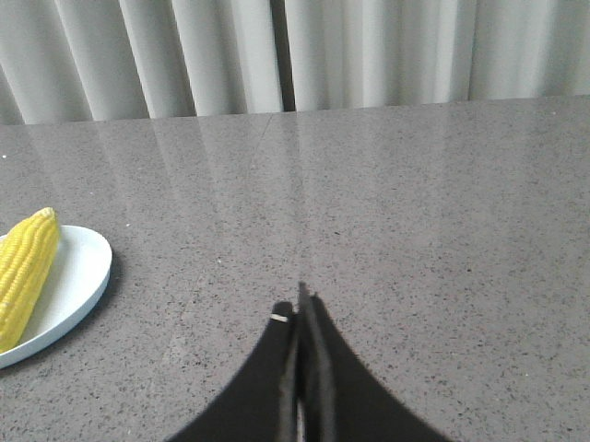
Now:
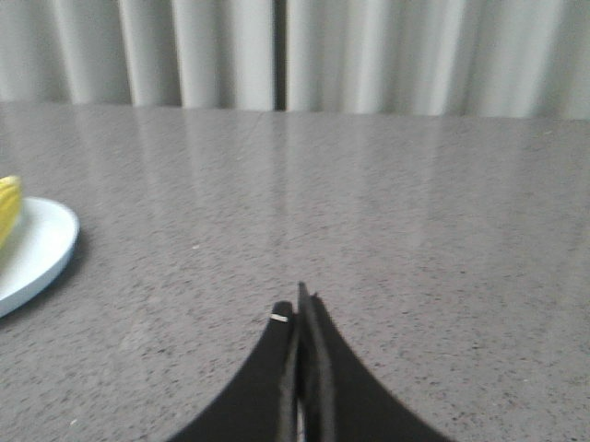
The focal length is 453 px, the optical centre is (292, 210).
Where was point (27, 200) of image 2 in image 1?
[63, 226]
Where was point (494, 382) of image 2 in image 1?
[497, 376]
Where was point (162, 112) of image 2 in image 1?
[176, 123]
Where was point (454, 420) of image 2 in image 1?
[459, 415]
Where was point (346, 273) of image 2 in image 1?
[359, 278]
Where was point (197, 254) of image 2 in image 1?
[222, 268]
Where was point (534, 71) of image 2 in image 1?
[538, 52]
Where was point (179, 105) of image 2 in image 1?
[191, 114]
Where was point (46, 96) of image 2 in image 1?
[66, 116]
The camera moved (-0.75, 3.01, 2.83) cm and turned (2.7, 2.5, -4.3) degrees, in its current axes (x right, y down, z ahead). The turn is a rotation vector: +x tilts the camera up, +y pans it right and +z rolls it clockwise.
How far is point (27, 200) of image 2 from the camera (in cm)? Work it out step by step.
Same point in image 1: (63, 226)
Lens distortion: small
Corrected for the turn = (63, 226) rotated by (-2.7, -2.5, 4.3) degrees = (36, 230)
Shift in y = 230 - 200 = 30 px
Pixels from centre = 230 - 210 = 20 px
Depth = (focal length * move down - pixels from centre * move ahead) / shift = (453 * 3.01 - 20 * 2.83) / 30 = (1363.53 - 56.6) / 30 = 1306.93 / 30 = 43.6 cm
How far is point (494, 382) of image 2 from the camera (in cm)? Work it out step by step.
Same point in image 1: (497, 376)
Lens distortion: small
Corrected for the turn = (497, 376) rotated by (-2.7, -2.5, 4.3) degrees = (464, 412)
Shift in x = 464 - 494 = -30 px
Pixels from centre = 464 - 292 = 172 px
Depth = (focal length * move right - pixels from centre * move ahead) / shift = (453 * (-0.75) - 172 * 2.83) / (-30) = (-339.75 - 486.76) / (-30) = -826.51 / (-30) = 27.6 cm
